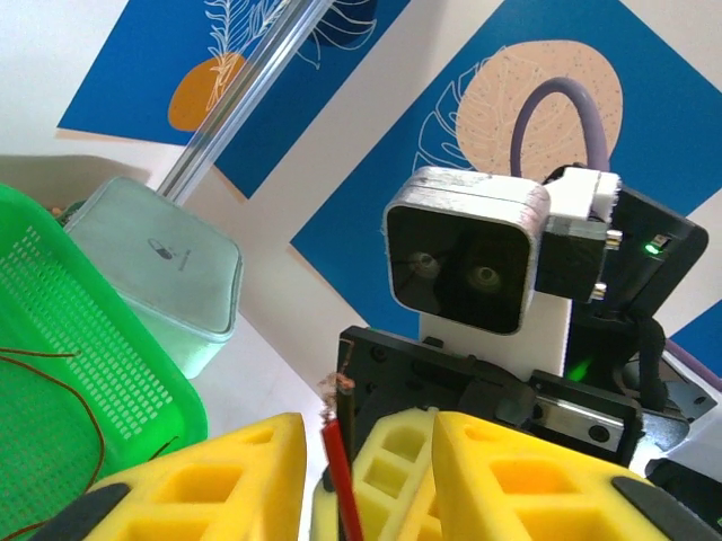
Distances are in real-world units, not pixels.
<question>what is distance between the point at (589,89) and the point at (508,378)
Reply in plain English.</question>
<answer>My estimate is 25.7 inches.</answer>
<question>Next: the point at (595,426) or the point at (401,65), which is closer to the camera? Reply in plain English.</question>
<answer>The nearer one is the point at (595,426).</answer>
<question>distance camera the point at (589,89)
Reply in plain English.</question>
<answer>Close to 25.6 inches.</answer>
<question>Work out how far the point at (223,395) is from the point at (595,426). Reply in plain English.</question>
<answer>Estimated: 21.7 inches.</answer>
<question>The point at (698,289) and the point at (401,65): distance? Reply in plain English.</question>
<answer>roughly 22.5 inches</answer>
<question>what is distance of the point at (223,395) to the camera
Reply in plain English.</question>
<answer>23.9 inches from the camera.</answer>
